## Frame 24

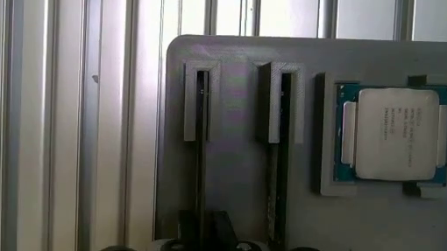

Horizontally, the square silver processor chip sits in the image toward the right.
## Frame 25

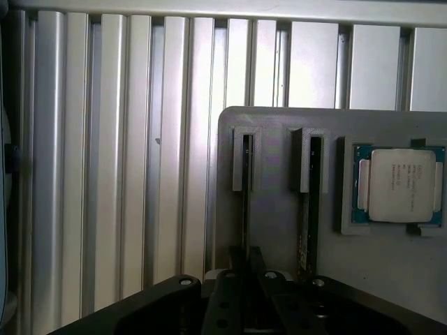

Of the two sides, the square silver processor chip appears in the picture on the right.
